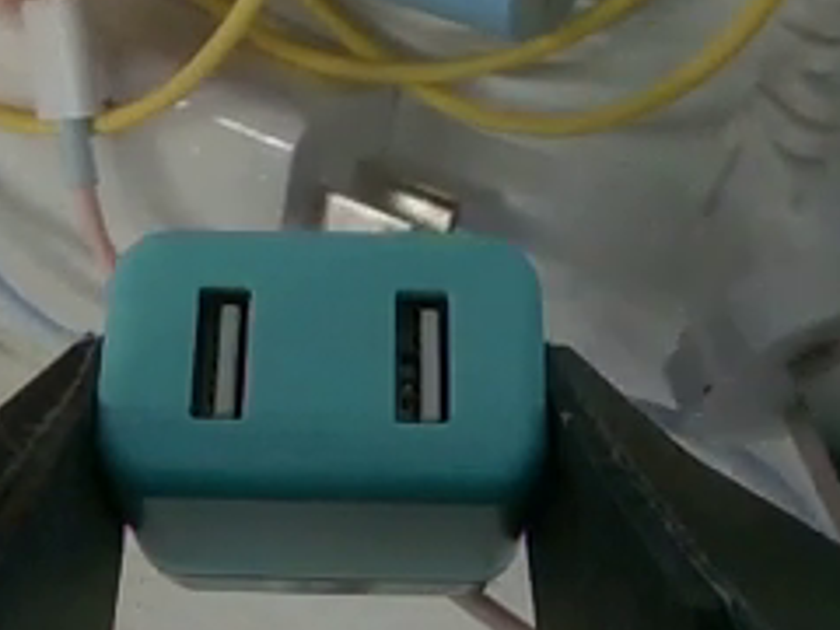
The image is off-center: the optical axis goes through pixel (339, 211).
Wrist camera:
With the camera at the origin and axes x right, y down, z forward, what are the coordinates of the plug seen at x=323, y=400 in inches?
-0.1, 0.7, 4.9

